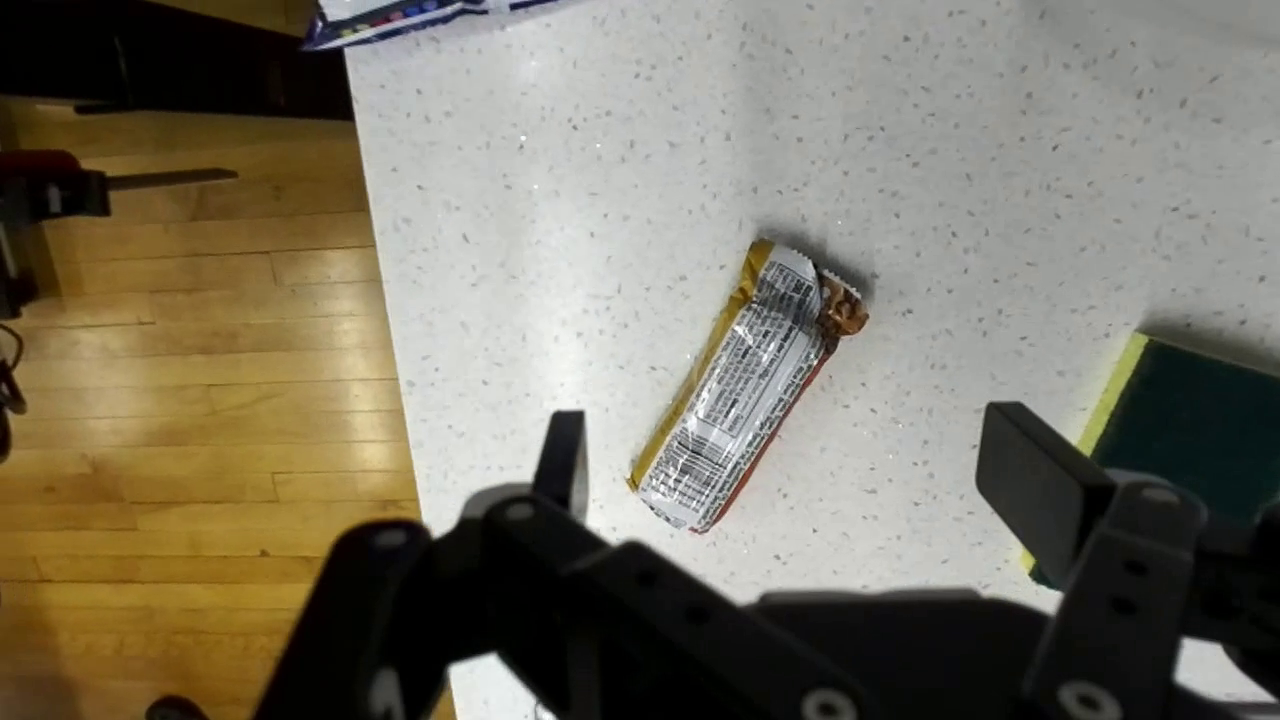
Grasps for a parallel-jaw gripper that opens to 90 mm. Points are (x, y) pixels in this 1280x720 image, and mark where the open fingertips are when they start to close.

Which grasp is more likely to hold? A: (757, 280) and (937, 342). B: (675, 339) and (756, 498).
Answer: B

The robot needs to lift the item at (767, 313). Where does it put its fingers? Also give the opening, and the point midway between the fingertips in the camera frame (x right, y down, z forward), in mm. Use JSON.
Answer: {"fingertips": [[668, 357], [802, 424]], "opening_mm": 63, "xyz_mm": [38, 16, 308]}

